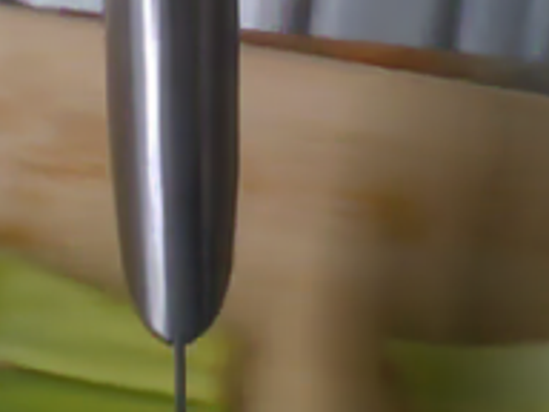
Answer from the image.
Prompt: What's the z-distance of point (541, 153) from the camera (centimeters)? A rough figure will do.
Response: 33

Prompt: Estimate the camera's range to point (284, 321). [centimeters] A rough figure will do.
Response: 33

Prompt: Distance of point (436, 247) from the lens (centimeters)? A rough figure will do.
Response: 33

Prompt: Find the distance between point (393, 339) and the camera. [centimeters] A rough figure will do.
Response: 33

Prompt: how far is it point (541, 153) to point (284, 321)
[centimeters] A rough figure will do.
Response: 8

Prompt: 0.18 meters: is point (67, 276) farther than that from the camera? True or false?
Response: True.

